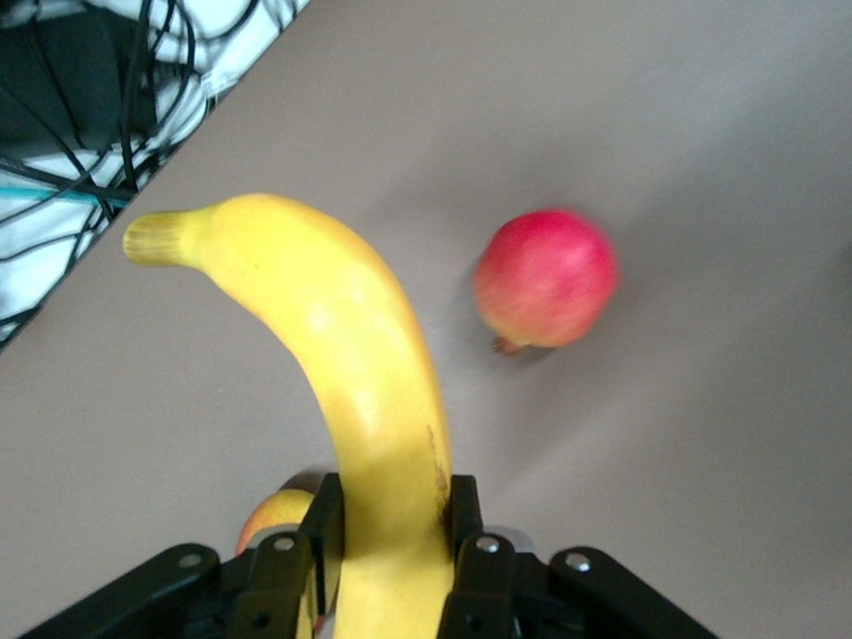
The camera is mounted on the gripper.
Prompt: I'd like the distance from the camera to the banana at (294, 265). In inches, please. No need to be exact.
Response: around 5 inches

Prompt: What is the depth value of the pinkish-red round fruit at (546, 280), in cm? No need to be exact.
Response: around 26 centimeters

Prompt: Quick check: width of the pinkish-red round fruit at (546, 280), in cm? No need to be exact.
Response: around 8 centimeters

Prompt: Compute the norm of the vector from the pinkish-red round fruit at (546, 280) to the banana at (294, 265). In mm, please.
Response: around 155 millimeters

